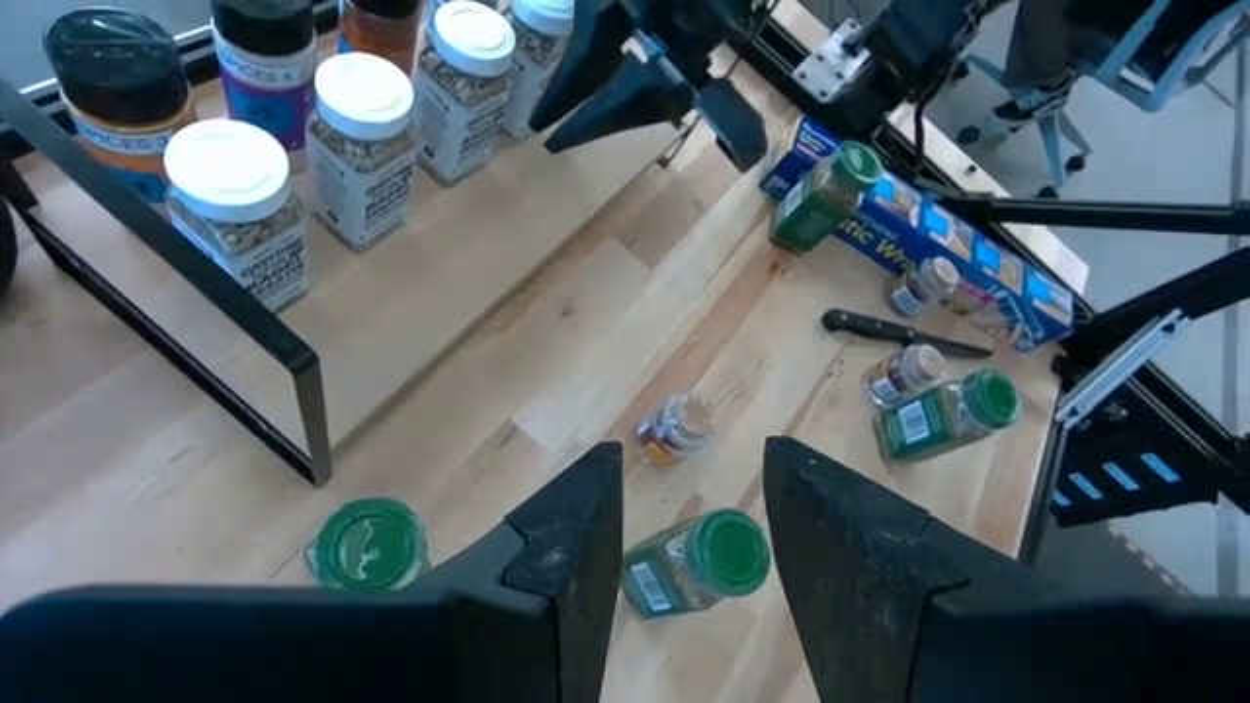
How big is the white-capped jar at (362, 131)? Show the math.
Actual size: about 11.1 cm
Opposite edges: (362, 53), (362, 250)
Apparent size = 250 - 53 = 197 px
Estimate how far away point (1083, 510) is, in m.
0.82
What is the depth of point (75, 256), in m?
0.32
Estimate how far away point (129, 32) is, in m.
0.26
